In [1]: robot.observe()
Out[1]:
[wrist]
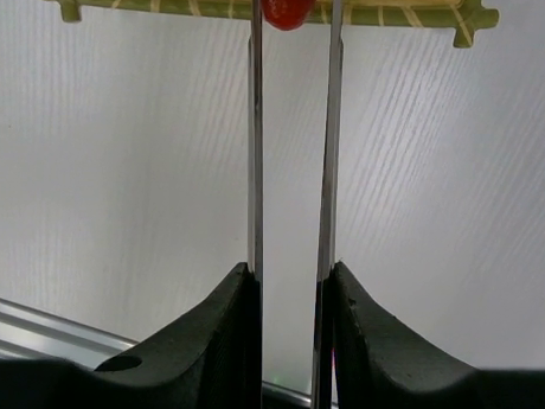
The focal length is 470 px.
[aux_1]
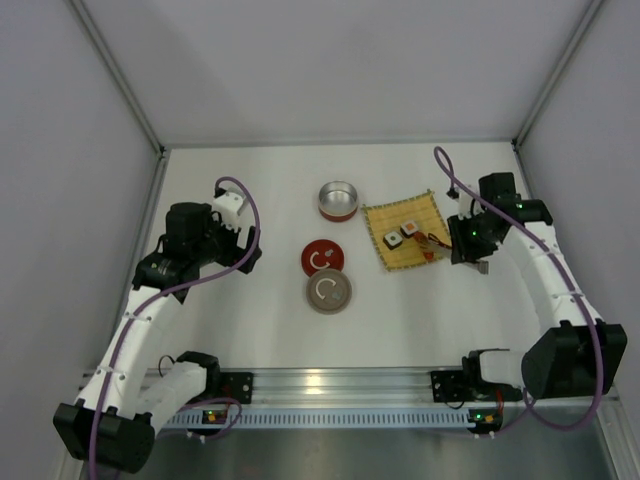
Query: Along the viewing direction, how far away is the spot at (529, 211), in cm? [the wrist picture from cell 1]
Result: Relative to the camera, the spot at (529, 211) sits at a depth of 27.3 centimetres.
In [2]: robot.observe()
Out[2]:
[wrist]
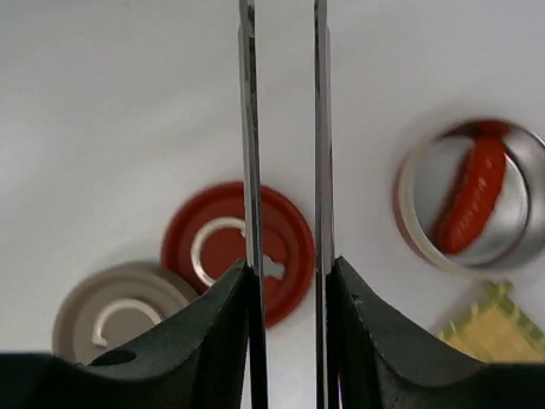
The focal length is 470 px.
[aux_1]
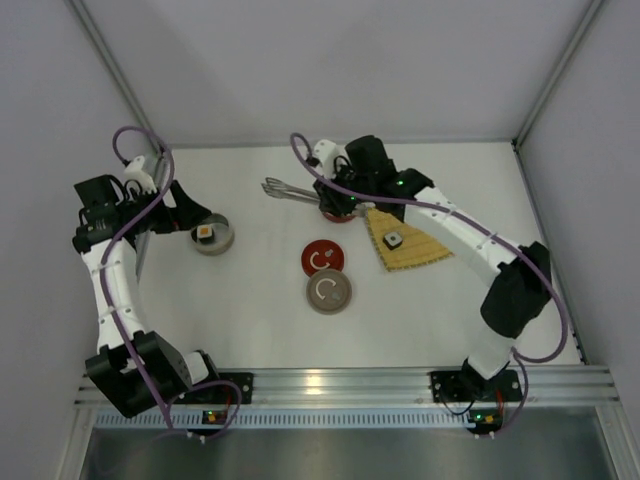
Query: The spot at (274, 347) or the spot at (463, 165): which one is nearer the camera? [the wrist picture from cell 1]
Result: Weighing the spot at (274, 347) against the spot at (463, 165) for camera distance, the nearer is the spot at (463, 165).
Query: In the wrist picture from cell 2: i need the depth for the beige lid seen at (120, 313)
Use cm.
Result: The z-distance from the camera to the beige lid seen at (120, 313) is 33.4 centimetres.
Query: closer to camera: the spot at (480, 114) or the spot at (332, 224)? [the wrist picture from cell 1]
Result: Depth-wise, of the spot at (480, 114) and the spot at (332, 224), the nearer is the spot at (480, 114).
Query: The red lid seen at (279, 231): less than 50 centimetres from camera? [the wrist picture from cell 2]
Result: yes
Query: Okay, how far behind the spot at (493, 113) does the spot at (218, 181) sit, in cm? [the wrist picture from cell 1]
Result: The range offset of the spot at (218, 181) beyond the spot at (493, 113) is 4.6 centimetres.
